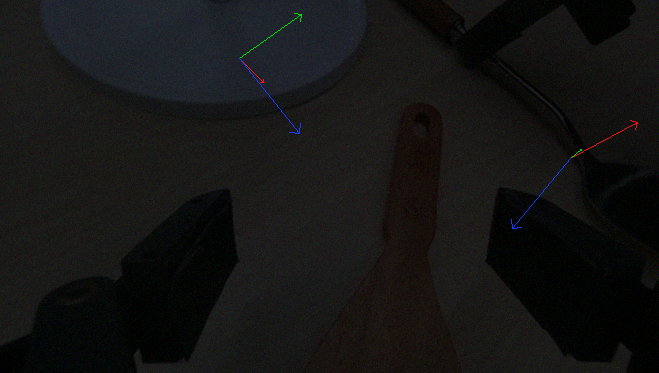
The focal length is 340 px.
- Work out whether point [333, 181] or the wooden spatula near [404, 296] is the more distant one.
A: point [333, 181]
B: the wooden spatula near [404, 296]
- A
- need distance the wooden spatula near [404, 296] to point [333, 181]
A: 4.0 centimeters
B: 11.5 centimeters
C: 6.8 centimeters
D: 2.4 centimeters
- C
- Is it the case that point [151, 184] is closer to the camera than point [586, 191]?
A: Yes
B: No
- A
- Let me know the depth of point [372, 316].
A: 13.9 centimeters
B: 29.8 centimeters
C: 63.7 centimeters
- A
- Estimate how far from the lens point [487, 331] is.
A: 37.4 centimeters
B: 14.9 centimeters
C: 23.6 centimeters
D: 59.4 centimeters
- B
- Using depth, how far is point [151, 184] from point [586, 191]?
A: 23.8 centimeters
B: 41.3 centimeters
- A
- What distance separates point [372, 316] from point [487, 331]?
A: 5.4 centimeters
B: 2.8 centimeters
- A
